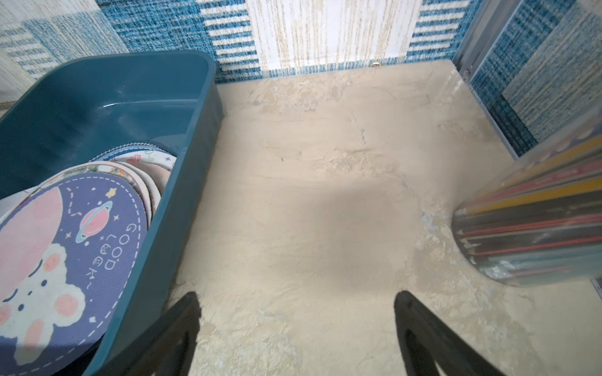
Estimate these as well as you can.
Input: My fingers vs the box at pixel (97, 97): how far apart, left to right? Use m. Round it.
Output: left: 0.32
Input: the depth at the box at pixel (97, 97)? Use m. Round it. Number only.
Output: 0.34
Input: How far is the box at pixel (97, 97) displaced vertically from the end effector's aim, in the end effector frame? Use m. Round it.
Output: up: 0.06
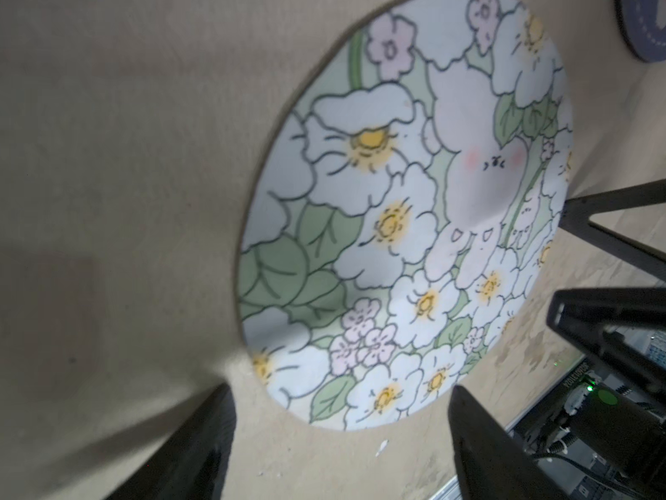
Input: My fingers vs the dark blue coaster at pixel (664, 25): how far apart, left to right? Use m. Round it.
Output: right: 0.15
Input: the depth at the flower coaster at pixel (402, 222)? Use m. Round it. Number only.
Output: 0.10
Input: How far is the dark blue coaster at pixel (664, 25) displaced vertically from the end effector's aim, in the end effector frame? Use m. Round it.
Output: up: 0.11
